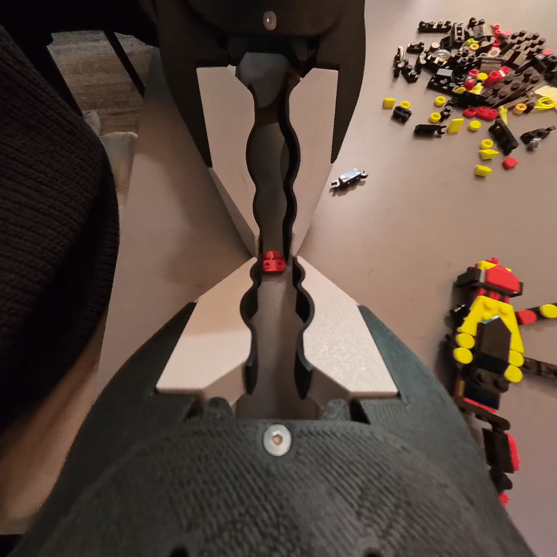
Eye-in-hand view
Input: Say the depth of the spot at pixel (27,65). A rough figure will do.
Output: 14 centimeters.
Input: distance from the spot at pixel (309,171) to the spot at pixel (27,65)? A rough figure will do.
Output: 19 centimeters.
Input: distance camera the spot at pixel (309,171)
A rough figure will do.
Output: 13 centimeters.
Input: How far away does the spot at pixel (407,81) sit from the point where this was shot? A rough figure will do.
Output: 21 centimeters.
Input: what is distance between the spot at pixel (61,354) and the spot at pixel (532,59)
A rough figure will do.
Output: 43 centimeters.
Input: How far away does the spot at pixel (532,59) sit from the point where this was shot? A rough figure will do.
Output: 19 centimeters.
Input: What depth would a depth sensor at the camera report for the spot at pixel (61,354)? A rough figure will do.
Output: 17 centimeters.
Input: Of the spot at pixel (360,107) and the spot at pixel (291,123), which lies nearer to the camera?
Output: The spot at pixel (291,123).
